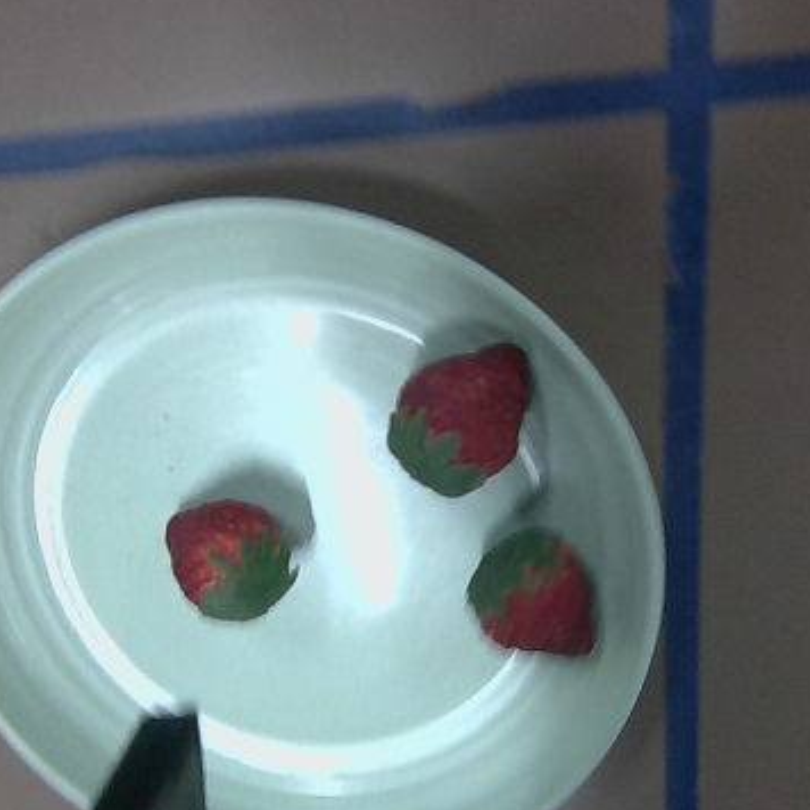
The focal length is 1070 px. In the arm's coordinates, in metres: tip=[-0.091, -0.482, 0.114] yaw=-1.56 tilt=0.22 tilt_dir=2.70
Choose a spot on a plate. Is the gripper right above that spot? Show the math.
Plate: pixel (194, 351)
Spot straight below the gripper: (544, 461)
Offset right in the image ≈ -0.088 m
Offset up in the image ≈ 0.027 m
Image right, in the arm's axes = (cos(yaw), sin(yaw)) = (cos(-1.56), sin(-1.56)) = (0.011, -1.000)
Image up, in the arm's axes = (-sin(yaw), cos(yaw)) = (1.000, 0.011)
Move = offset right * image right + offset up * image up = -0.088 * (0.011, -1.000) + 0.027 * (1.000, 0.011) = (0.026, 0.088) m
Goal = tip + move = (-0.091, -0.482) + (0.026, 0.088) = (-0.065, -0.394) m
Distance to move = sqrt(0.026^2 + 0.088^2) = 0.092 m
Lined up (within 0.02 m)? 0.092 >= 0.02, so no
